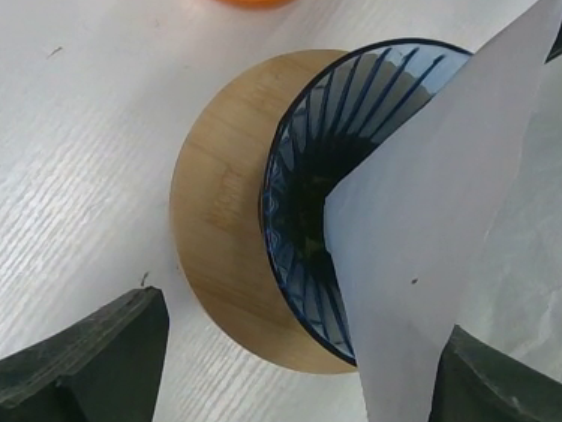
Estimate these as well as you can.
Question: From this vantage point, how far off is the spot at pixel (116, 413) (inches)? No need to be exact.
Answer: 4in.

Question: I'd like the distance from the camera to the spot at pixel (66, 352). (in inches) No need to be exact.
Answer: 4in.

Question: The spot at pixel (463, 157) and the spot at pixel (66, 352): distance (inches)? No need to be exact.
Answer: 3in.

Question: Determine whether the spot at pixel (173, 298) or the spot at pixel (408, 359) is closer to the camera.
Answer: The spot at pixel (408, 359).

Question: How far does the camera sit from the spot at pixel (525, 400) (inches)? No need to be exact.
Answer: 3in.

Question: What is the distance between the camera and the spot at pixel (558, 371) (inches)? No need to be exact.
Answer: 5in.

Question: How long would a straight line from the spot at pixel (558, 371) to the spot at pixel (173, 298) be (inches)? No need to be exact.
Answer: 8in.

